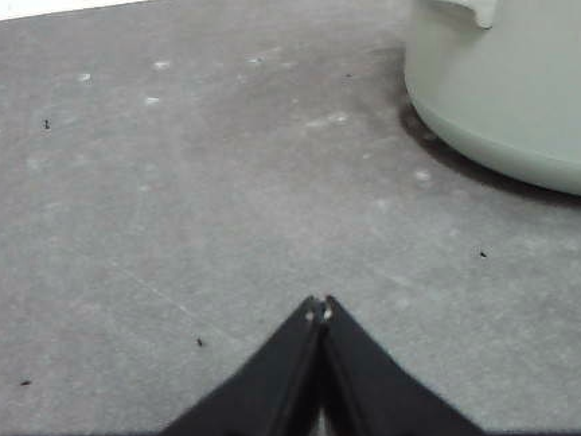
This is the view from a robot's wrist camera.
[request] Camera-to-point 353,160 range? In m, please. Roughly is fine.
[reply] About 0.39 m
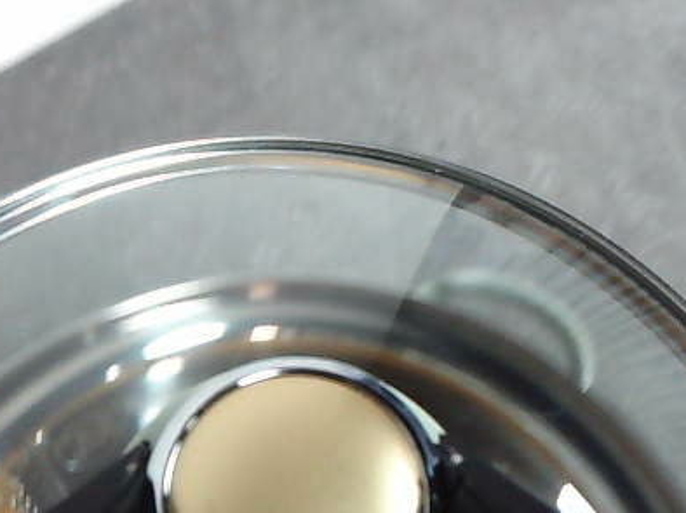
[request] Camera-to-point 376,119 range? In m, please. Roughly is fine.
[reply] About 0.56 m
